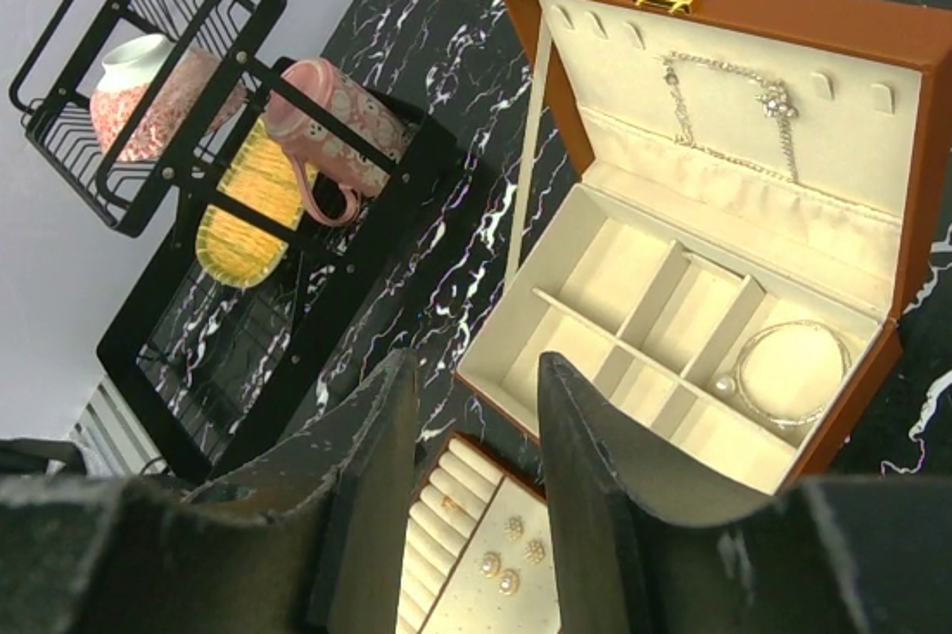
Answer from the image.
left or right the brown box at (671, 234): Right.
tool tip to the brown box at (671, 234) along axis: 23.6 cm.
